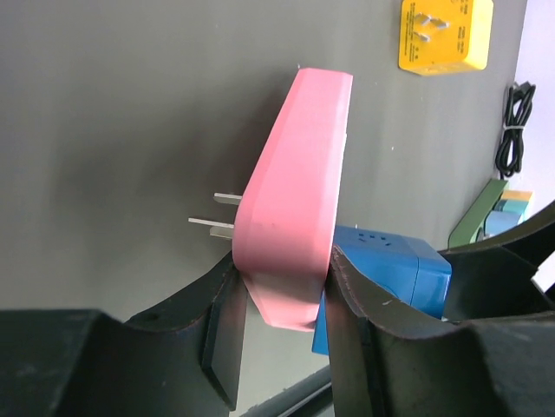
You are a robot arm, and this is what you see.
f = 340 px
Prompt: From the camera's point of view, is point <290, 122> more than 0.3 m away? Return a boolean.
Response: False

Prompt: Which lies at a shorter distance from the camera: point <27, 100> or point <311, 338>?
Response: point <27, 100>

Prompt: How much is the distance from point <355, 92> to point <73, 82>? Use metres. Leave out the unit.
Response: 0.19

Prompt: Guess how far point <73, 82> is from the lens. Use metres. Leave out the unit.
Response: 0.12

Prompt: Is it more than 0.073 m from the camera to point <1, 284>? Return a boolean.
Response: True

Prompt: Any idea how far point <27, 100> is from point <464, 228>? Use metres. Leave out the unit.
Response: 0.54

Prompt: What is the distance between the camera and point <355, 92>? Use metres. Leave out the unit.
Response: 0.26

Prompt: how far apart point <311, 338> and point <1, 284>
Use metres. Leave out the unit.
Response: 0.21

